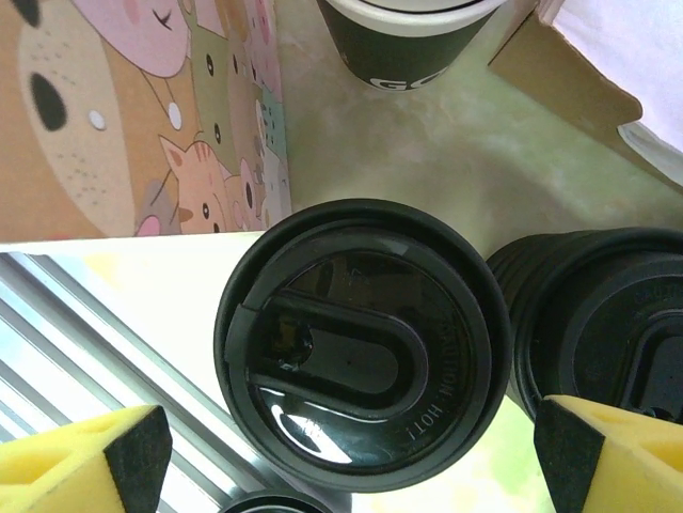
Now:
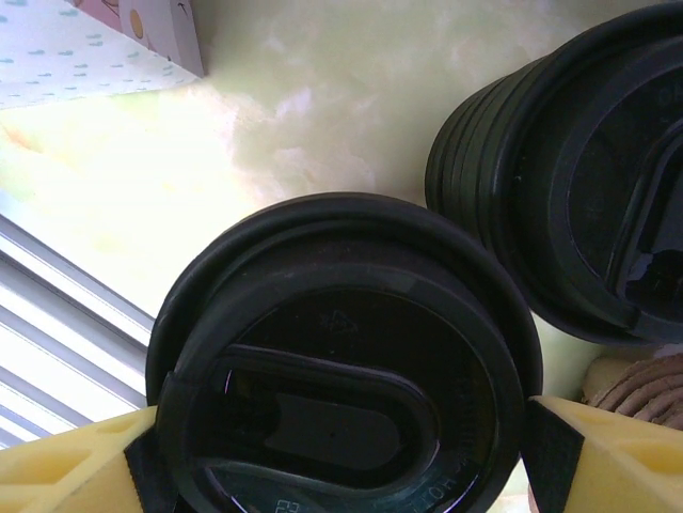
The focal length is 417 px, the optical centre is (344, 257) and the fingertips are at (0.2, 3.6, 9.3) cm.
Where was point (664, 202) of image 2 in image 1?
[646, 372]
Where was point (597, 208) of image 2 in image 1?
[595, 372]
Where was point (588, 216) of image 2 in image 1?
[589, 377]
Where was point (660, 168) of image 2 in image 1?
[639, 347]
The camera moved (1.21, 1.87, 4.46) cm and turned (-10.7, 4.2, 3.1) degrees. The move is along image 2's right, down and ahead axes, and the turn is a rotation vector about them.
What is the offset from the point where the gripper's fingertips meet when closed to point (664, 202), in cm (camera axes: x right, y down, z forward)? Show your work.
Same point in image 1: (646, 372)
Lens distortion: small
Corrected for the turn = (646, 372) rotated by (10.7, -4.2, -3.1) degrees = (597, 274)
Shift in y = 274 − 202 = 72 px
Pixels from centre = 274 − 257 = 17 px
Depth = (focal length × move down − pixels from centre × move ahead) / shift = (417 × 1.87 − 17 × 4.46) / 72 = (779.79 − 75.82) / 72 = 703.97 / 72 = 9.8 cm
Right of the camera = (x − centre x) × depth / focal length = (664 − 344) × 9.8 / 417 = 7.5 cm
Down from the camera = (y − centre y) × depth / focal length = (202 − 257) × 9.8 / 417 = -1.3 cm
From the fingertips = (right, down, depth) − fingertips = (7.5, -1.3, 9.8) − (0.2, 3.6, 9.3) = (7.3, -4.9, 0.5) cm
Between the fingers? no
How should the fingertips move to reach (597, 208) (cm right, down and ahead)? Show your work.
Same point in image 1: (595, 372)
Lens distortion: small
Corrected for the turn = (595, 372) rotated by (10.7, -4.2, -3.1) degrees = (552, 277)
Shift in y = 277 − 208 = 69 px
Pixels from centre = 277 − 257 = 20 px
Depth = (focal length × move down − pixels from centre × move ahead) / shift = (417 × 1.87 − 20 × 4.46) / 69 = (779.79 − 89.2) / 69 = 690.59 / 69 = 10.0 cm
Right of the camera = (x − centre x) × depth / focal length = (597 − 344) × 10.0 / 417 = 6.1 cm
Down from the camera = (y − centre y) × depth / focal length = (208 − 257) × 10.0 / 417 = -1.2 cm
From the fingertips = (right, down, depth) − fingertips = (6.1, -1.2, 10.0) − (0.2, 3.6, 9.3) = (5.9, -4.8, 0.7) cm
Between the fingers? no
